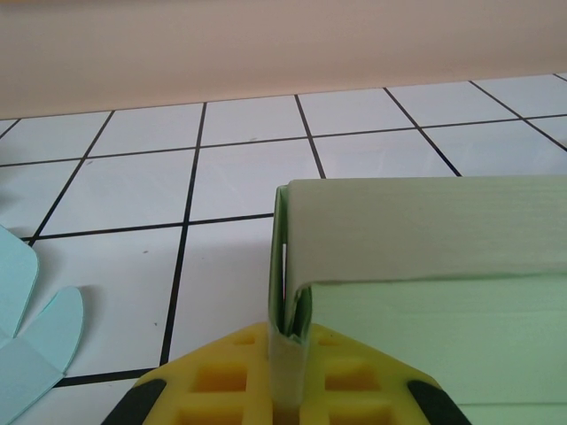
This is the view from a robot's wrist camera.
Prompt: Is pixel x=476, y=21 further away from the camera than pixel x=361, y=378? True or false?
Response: True

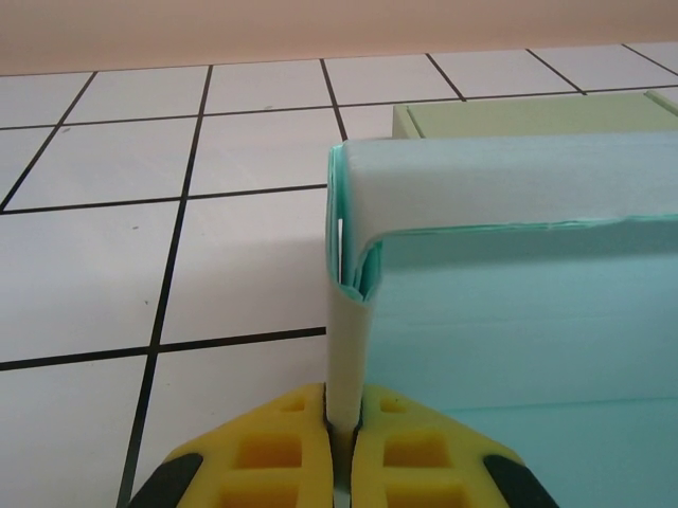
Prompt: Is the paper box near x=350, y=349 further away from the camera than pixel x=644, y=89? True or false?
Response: False

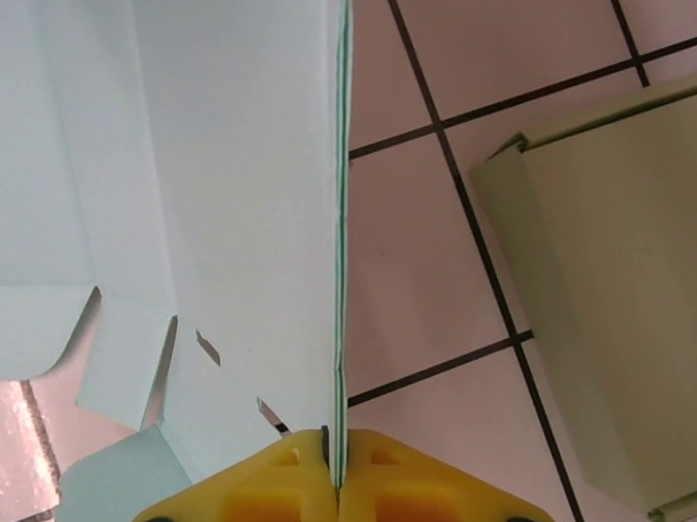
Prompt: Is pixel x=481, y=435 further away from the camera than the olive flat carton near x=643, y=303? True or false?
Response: True

